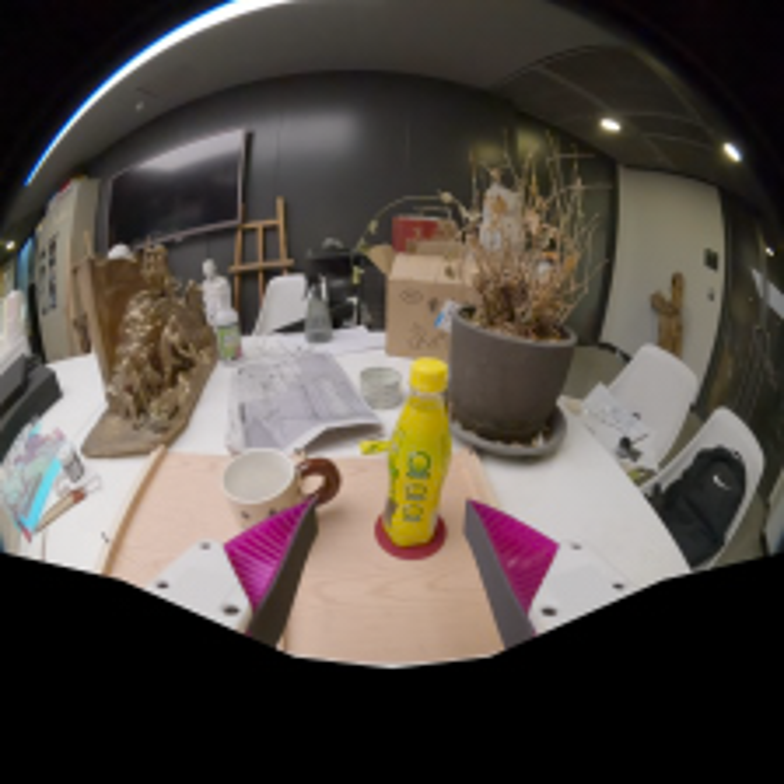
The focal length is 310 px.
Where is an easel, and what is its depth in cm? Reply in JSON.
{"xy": [260, 225], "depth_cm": 193.6}
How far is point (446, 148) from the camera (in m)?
1.92
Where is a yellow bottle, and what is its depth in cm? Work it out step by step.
Pixel: (421, 446)
Endpoints: (389, 450), (449, 453)
Size in the image = √((449 - 389)² + (453 - 450)²) = 60 px
Actual size ≈ 5.4 cm
Depth = focal length × actual size / size in the image = 310 × 5.4 / 60 = 27.9 cm
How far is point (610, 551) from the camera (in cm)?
30.1
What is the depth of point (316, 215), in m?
2.04
